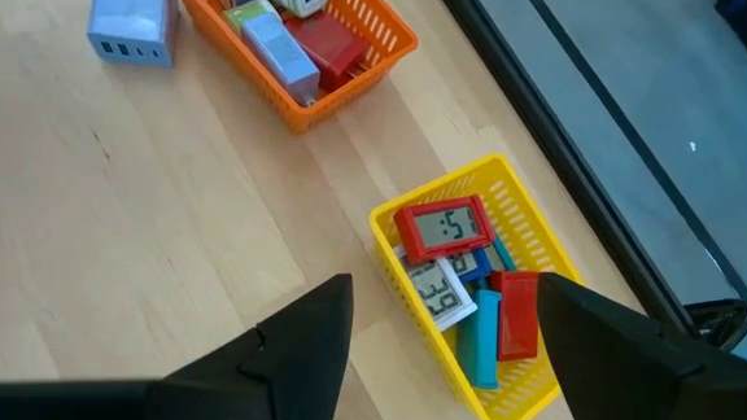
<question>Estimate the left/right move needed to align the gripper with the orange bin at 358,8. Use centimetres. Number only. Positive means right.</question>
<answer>-5.1</answer>
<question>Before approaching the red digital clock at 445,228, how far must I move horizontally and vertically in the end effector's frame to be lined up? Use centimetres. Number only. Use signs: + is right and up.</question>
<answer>(1.2, -4.6)</answer>
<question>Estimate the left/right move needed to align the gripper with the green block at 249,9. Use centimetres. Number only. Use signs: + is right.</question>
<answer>-12.5</answer>
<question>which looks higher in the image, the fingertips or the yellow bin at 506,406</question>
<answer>the fingertips</answer>
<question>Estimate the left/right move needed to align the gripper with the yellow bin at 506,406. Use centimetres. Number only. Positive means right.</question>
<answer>4.9</answer>
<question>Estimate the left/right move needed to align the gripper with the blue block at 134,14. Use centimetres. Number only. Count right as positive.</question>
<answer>-19.6</answer>
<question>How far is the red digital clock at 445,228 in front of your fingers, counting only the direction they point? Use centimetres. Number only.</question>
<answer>16.0</answer>
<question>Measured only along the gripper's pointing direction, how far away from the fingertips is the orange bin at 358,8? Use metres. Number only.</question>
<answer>0.266</answer>
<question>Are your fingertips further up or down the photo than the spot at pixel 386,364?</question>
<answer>up</answer>
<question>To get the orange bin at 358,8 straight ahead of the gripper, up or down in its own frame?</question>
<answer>up</answer>
